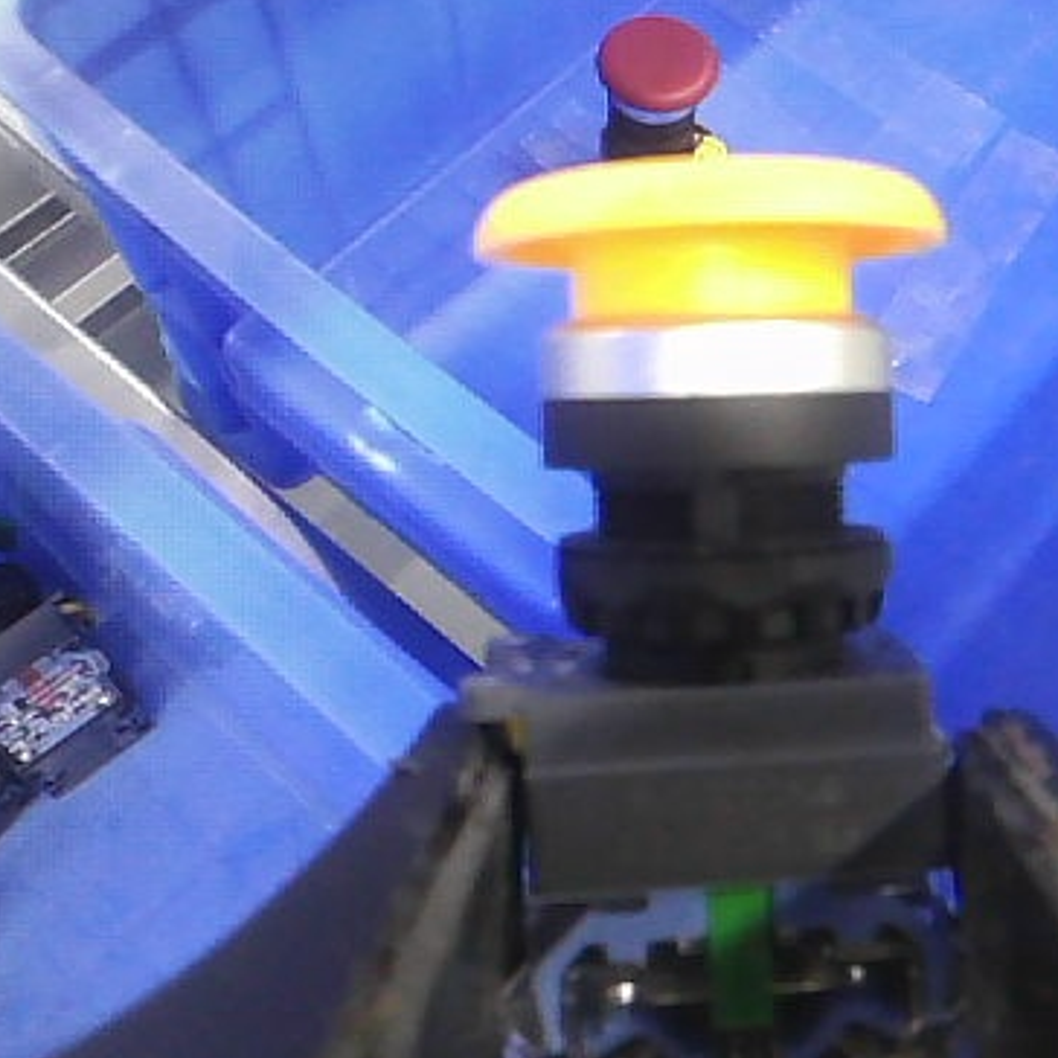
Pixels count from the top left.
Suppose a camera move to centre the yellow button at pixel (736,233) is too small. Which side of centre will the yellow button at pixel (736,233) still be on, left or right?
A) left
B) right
B)
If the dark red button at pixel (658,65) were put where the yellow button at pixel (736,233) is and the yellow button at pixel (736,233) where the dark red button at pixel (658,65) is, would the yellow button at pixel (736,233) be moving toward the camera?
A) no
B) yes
A)
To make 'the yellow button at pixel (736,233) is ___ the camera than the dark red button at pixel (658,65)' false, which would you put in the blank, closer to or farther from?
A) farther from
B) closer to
A)
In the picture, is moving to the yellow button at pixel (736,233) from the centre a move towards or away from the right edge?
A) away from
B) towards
B)
